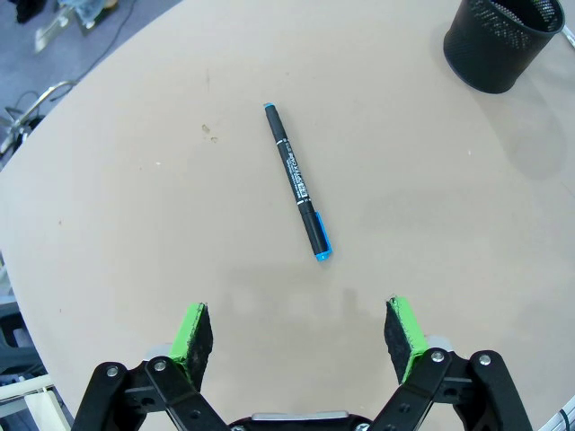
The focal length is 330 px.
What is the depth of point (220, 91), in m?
0.274
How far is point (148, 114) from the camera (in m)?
0.283
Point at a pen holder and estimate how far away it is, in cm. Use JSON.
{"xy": [494, 38], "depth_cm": 17.4}
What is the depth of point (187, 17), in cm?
29.2
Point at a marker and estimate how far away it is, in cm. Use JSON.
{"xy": [310, 215], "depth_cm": 24.0}
